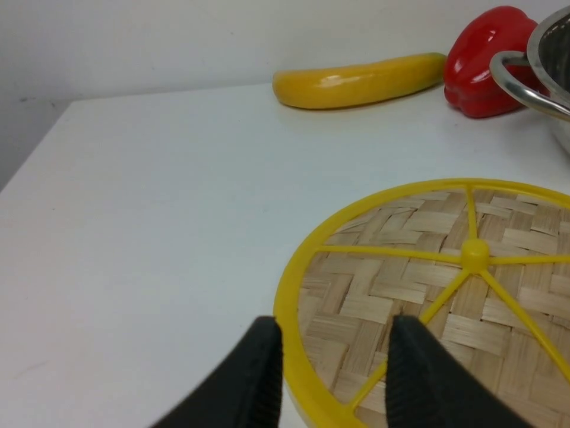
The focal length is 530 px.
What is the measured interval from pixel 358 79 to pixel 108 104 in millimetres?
299

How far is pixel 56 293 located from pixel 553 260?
0.332 m

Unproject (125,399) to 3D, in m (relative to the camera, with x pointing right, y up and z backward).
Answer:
(-0.089, -0.104, -0.307)

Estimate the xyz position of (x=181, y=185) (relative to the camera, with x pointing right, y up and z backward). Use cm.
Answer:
(-9.1, 2.5, -48.1)

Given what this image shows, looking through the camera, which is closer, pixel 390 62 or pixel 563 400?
pixel 563 400

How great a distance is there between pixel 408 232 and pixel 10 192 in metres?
0.368

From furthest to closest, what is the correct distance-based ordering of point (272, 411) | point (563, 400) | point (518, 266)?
point (518, 266) → point (563, 400) → point (272, 411)

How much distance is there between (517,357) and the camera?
0.271 m

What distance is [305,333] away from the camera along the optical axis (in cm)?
31.3

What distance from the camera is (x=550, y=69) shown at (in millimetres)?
409

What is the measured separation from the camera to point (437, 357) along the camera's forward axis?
93 millimetres

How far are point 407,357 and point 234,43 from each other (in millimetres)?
560

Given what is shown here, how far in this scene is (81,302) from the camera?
0.378 metres

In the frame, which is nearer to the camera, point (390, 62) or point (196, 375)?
point (196, 375)

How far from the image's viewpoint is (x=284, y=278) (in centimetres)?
36.0

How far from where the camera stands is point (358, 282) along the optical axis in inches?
13.20

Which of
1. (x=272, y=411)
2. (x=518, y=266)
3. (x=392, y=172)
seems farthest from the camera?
(x=392, y=172)

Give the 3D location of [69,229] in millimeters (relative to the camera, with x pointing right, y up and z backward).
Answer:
(-174, -12, -451)

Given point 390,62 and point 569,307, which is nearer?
point 569,307

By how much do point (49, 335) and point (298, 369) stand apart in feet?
0.564

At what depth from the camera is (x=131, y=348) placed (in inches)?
13.27

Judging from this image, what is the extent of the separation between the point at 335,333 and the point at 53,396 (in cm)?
16.5

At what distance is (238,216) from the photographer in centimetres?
43.2
